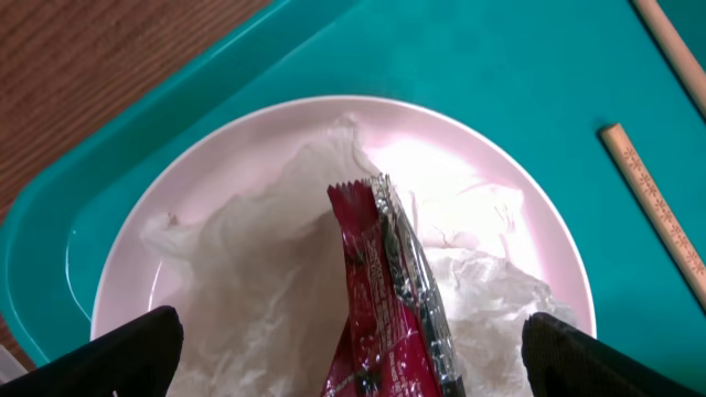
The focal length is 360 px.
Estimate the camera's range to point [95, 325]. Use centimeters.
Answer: about 13.0 centimeters
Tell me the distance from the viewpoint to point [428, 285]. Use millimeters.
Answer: about 104 millimeters
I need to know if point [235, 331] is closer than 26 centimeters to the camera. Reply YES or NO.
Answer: YES
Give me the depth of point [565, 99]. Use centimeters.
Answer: about 15.4 centimeters
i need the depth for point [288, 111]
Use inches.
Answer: about 5.1 inches
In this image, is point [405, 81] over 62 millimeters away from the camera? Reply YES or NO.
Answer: YES
